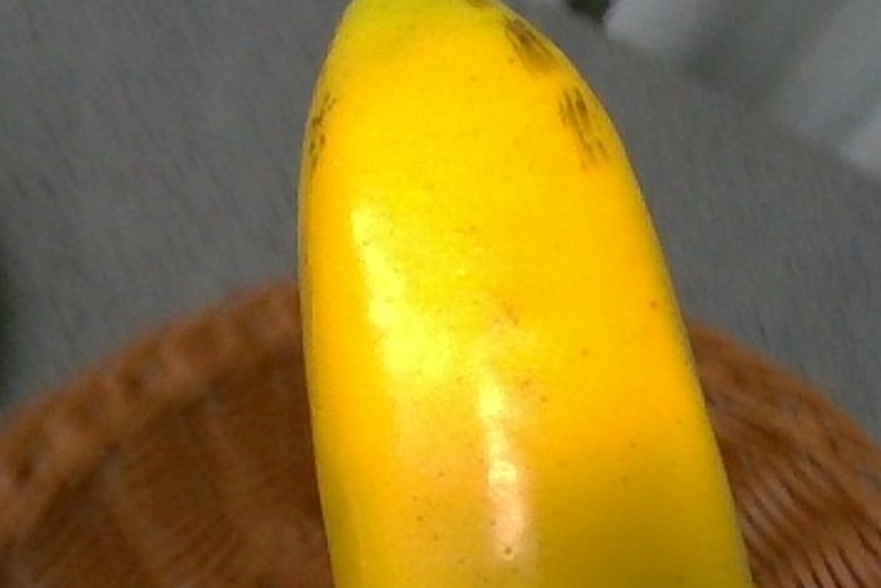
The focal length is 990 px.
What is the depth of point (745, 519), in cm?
26.1
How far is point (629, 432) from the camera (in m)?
0.078
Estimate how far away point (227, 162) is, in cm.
31.3
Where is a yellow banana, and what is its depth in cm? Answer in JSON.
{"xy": [524, 549], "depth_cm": 7.4}
